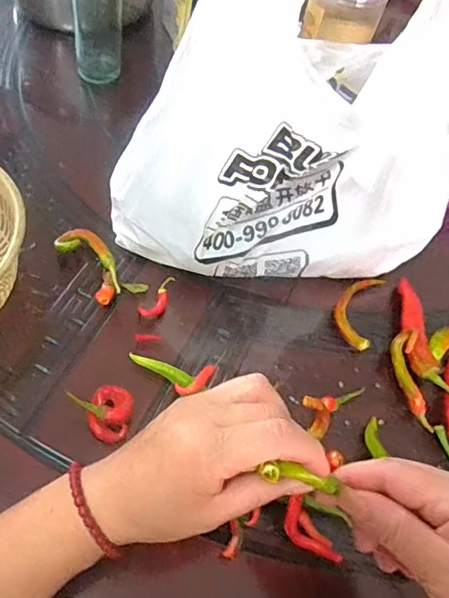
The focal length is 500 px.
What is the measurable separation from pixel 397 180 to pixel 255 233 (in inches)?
5.05

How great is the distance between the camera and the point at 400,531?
23.8 centimetres

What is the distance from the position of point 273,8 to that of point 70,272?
0.26 m

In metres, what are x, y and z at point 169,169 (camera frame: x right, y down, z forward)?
(-0.045, -0.098, 0.382)

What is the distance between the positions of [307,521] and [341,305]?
0.620ft

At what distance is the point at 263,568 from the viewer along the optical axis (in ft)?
1.41

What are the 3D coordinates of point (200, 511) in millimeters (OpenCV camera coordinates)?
(-13, 104, 238)

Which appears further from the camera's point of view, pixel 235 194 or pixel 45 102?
pixel 45 102

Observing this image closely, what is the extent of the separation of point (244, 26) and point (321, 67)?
0.255 ft

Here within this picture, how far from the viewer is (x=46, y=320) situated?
40.7cm

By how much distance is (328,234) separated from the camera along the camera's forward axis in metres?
0.45

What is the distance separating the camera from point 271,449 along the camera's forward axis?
230 mm

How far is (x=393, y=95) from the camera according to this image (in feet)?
1.35

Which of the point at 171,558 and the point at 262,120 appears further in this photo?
the point at 171,558

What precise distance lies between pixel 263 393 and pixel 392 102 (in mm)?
271

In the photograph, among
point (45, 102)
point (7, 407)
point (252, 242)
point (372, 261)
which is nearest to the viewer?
point (7, 407)

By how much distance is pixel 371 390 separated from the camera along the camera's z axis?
436mm

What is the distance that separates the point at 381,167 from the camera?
17.26 inches

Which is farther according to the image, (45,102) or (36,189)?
(45,102)

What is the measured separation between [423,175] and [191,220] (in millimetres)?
200

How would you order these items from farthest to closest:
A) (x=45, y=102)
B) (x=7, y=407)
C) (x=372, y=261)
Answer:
1. (x=45, y=102)
2. (x=372, y=261)
3. (x=7, y=407)

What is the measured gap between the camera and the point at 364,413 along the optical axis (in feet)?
1.38

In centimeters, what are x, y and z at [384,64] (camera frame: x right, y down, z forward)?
(11.3, -17.1, 39.7)
